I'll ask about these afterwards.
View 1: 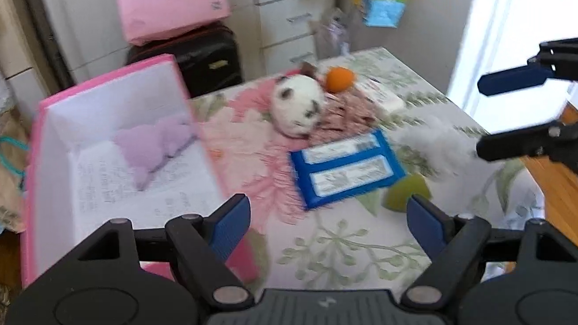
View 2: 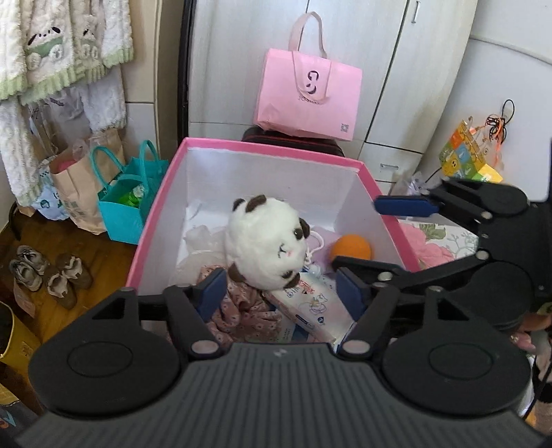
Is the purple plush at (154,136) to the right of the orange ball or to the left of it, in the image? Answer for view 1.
left
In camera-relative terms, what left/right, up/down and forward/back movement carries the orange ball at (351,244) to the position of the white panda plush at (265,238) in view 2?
left by 3.2 in, up by 0.5 in and back by 2.1 in
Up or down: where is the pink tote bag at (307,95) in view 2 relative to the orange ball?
up
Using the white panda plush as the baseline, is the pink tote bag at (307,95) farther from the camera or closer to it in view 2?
farther
